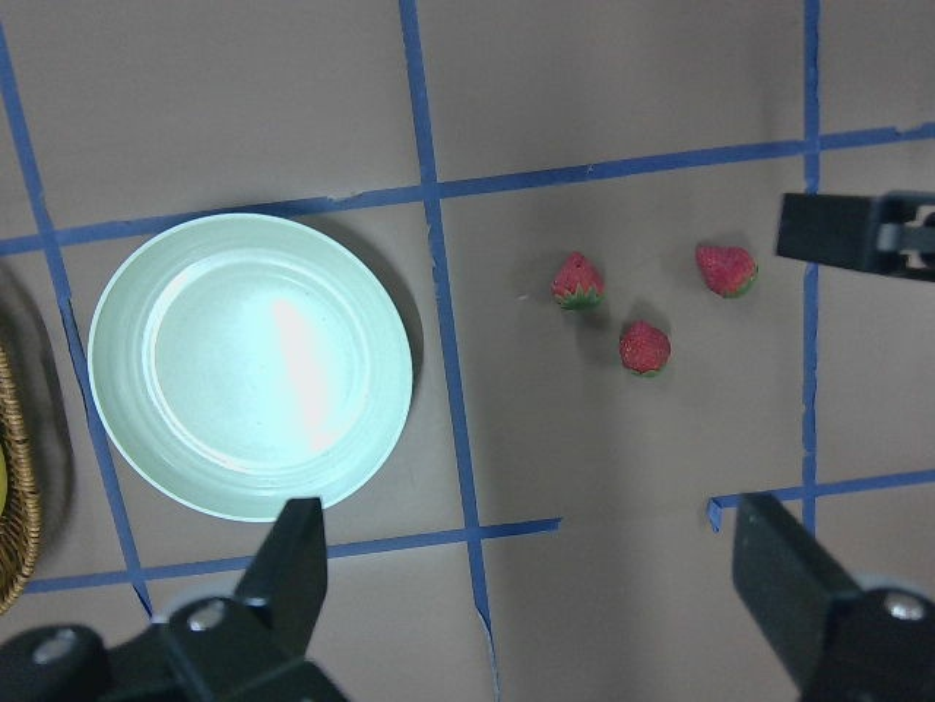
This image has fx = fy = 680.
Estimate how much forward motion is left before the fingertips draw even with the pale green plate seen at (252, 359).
27.6 centimetres or so.
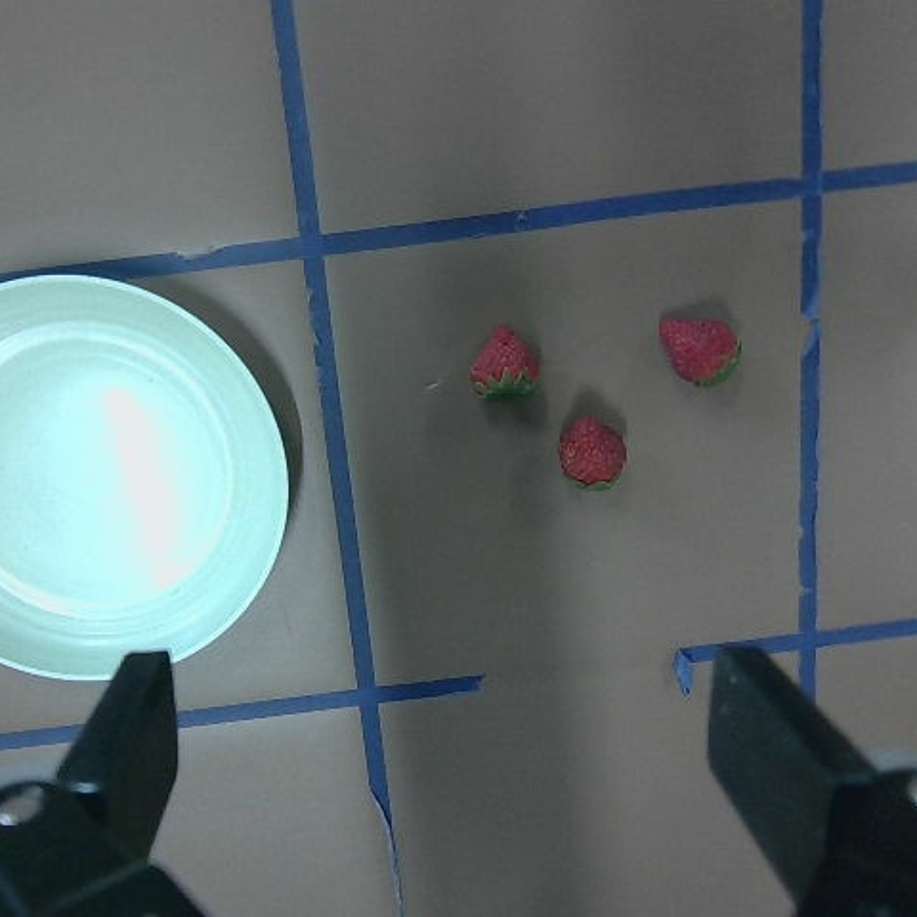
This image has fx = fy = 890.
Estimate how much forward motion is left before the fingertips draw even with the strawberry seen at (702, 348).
27.0 centimetres or so.
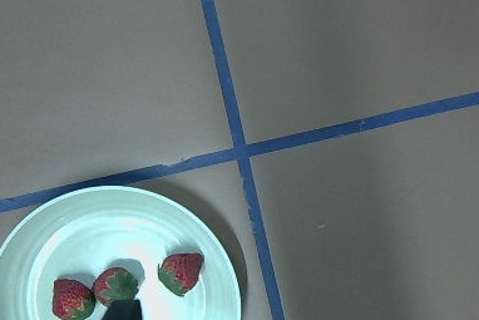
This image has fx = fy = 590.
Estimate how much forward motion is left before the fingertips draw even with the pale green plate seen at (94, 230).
29.5 centimetres or so.
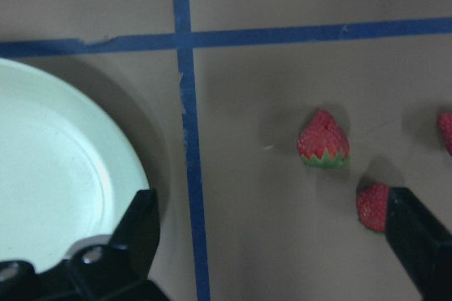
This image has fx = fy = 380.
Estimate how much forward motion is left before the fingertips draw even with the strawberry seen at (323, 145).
6.9 centimetres or so.
